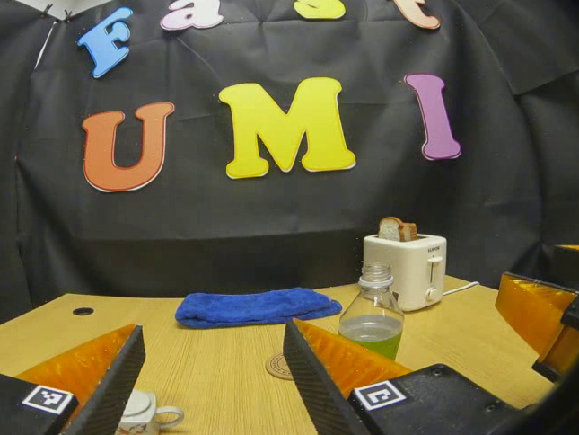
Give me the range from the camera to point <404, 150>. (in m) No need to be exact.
0.70 m.
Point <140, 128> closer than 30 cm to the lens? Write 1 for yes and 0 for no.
0
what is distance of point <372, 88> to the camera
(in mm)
714 mm.
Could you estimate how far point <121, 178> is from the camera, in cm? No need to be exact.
68 cm.
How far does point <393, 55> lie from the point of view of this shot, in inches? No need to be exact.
28 in.
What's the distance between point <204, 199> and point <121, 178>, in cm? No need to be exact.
25 cm.
